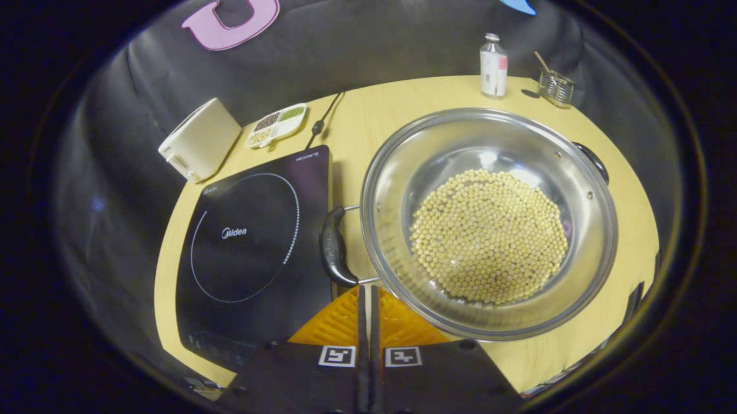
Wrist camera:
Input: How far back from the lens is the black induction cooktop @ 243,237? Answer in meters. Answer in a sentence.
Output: It's about 0.219 m away.
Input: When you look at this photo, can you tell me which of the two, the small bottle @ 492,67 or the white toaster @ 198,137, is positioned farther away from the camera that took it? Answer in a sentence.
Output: The white toaster is the more distant one.
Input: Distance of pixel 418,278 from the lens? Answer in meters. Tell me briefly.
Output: Roughly 0.192 m.
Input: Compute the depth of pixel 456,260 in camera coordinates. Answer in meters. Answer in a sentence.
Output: Its depth is about 0.203 m.
